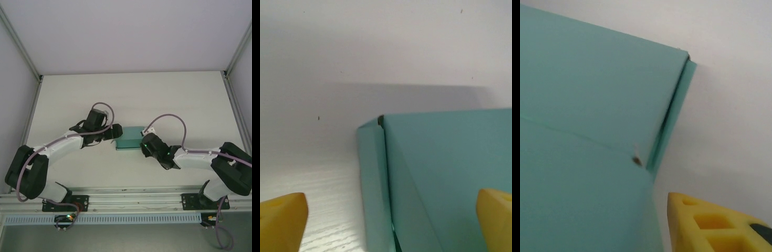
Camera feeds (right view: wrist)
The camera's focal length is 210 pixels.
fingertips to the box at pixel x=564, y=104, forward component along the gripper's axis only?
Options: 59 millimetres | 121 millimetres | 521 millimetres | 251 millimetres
59 millimetres
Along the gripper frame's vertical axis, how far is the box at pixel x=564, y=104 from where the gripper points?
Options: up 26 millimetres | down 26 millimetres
up 26 millimetres
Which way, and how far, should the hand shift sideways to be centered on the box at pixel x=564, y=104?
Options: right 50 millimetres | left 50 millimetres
left 50 millimetres
